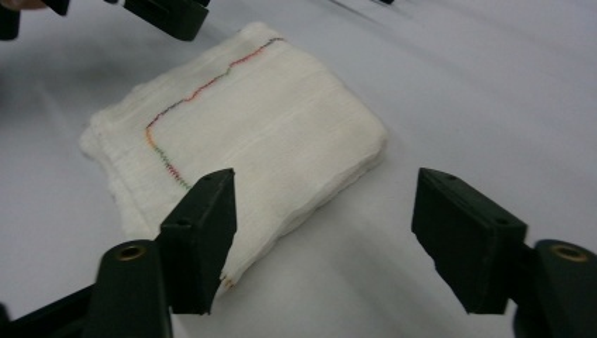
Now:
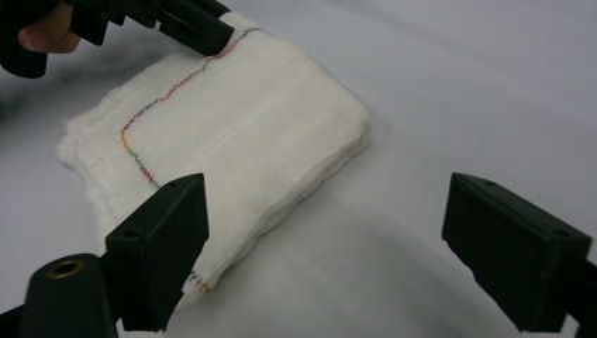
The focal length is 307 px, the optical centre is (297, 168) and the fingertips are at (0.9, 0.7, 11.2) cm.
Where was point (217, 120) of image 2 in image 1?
[243, 124]
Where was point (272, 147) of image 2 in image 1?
[296, 155]
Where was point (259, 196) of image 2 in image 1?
[284, 200]
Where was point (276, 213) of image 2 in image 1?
[298, 217]
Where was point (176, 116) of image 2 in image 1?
[203, 117]
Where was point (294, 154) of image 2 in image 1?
[317, 163]
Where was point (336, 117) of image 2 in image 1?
[357, 132]
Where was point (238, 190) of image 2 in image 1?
[264, 194]
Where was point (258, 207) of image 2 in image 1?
[282, 211]
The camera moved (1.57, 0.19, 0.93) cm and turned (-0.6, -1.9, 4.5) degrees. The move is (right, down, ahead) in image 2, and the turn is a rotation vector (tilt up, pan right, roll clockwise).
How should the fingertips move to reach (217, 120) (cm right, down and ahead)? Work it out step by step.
Match in image 1: (243, 124)
Lens distortion: small
With the camera's turn undone = (243, 124) rotated by (0.6, 1.9, -4.5) degrees = (250, 125)
Shift in x = 250 - 217 = 33 px
Pixels from centre = 250 - 297 = -47 px
Depth = (focal length * move right - pixels from centre * move ahead) / shift = (307 * 1.57 - (-47) * 0.93) / 33 = (481.99 - (-43.71)) / 33 = 525.7 / 33 = 15.9 cm
Right of the camera = (x - centre x) * depth / focal length = (217 - 297) * 15.9 / 307 = -4.1 cm
Down from the camera = (y - centre y) * depth / focal length = (120 - 168) * 15.9 / 307 = -2.5 cm
From the fingertips = (right, down, depth) - fingertips = (-4.1, -2.5, 15.9) - (0.9, 0.7, 11.2) = (-5.0, -3.2, 4.7) cm
Between the fingers? no
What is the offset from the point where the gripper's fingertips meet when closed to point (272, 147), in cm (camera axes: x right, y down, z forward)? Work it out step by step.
Match in image 1: (296, 155)
Lens distortion: small
With the camera's turn undone = (296, 155) rotated by (0.6, 1.9, -4.5) degrees = (305, 151)
Shift in x = 305 - 272 = 33 px
Pixels from centre = 305 - 297 = 8 px
Depth = (focal length * move right - pixels from centre * move ahead) / shift = (307 * 1.57 - 8 * 0.93) / 33 = (481.99 - 7.44) / 33 = 474.55 / 33 = 14.4 cm
Right of the camera = (x - centre x) * depth / focal length = (272 - 297) * 14.4 / 307 = -1.2 cm
Down from the camera = (y - centre y) * depth / focal length = (147 - 168) * 14.4 / 307 = -1.0 cm
From the fingertips = (right, down, depth) - fingertips = (-1.2, -1.0, 14.4) - (0.9, 0.7, 11.2) = (-2.1, -1.7, 3.2) cm
Between the fingers? no
